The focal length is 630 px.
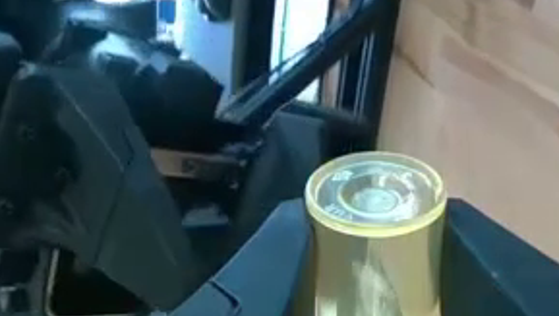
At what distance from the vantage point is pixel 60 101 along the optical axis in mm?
172

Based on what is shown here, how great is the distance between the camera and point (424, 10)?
0.493 m

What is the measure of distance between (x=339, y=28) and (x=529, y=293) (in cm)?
48.5

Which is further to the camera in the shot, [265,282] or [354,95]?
[354,95]

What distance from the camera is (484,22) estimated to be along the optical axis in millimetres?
414

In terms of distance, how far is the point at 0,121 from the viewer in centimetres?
17.8

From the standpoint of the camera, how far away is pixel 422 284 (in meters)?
0.096

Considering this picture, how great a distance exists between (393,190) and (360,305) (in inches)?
0.74

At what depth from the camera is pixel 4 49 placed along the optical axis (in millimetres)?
176

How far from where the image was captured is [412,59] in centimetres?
51.5

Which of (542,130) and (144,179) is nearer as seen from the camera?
(144,179)

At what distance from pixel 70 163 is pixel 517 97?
29.6cm

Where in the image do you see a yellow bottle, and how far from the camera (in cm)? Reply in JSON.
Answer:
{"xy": [372, 303], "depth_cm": 9.6}

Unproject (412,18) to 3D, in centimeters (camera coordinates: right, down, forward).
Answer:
(11.2, -11.7, 51.2)

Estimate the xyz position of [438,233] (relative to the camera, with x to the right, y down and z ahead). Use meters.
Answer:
(0.024, 0.011, 0.094)

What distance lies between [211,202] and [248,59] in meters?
0.721

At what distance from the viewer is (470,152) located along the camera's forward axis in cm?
43.7

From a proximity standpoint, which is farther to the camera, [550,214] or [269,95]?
[269,95]
